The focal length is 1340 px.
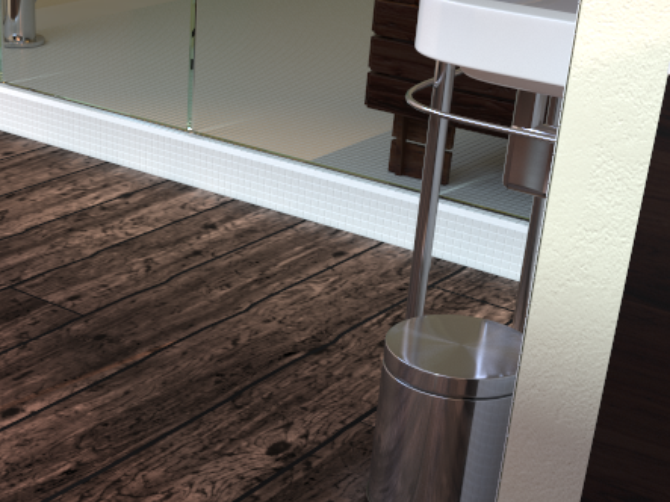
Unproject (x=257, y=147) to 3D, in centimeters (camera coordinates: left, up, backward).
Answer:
(19, 25, -323)

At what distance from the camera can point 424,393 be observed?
187 cm

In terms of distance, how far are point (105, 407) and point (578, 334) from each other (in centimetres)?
92

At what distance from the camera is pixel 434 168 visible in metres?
2.05

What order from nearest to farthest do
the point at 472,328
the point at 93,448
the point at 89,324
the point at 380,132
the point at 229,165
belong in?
the point at 472,328
the point at 93,448
the point at 89,324
the point at 380,132
the point at 229,165

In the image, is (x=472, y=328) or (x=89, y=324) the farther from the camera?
(x=89, y=324)

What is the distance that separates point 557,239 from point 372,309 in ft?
3.60

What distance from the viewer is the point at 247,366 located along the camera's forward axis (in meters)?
2.45

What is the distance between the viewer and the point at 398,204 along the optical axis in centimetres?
302

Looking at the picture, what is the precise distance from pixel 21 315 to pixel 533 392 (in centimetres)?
120

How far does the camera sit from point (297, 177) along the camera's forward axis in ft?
10.3

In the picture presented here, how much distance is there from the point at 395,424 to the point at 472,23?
0.57 metres

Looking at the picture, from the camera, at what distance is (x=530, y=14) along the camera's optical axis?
176 centimetres

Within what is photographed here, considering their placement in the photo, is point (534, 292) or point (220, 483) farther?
point (220, 483)

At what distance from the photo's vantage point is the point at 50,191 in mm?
3252

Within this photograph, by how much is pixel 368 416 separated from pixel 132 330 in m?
0.52

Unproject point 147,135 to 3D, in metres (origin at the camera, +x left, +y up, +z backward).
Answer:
(0.48, 0.29, -3.38)

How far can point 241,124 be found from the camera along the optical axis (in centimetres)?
323

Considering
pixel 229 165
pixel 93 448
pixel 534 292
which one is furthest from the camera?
pixel 229 165

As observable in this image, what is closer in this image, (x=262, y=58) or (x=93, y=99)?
(x=262, y=58)

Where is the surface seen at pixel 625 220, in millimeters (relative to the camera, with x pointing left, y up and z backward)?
(-332, 35, -1595)

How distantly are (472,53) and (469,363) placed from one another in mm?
423

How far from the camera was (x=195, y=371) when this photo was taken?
7.92 ft
